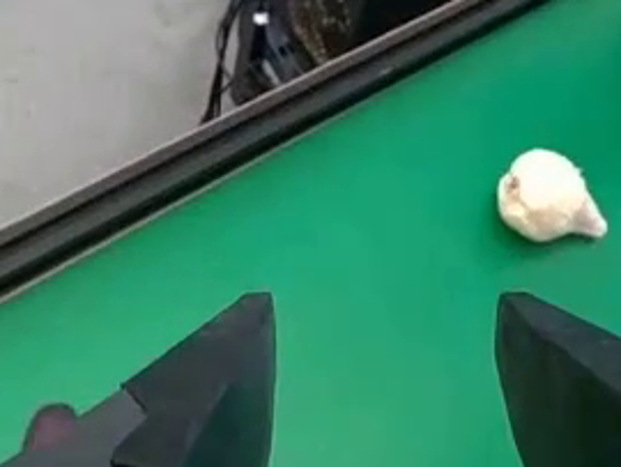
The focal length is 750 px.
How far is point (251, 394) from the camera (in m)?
0.084
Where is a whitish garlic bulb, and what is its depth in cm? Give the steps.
Position in the image: (546, 203)
Edge pixels: (497, 195), (589, 195)
Size in pixels = 589 - 497 = 92 px
Physical size ≈ 4.6 cm
Depth = focal length * physical size / size in pixels = 750 * 4.6 / 92 = 37.5 cm
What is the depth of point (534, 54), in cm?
45.7
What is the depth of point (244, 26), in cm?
110.3
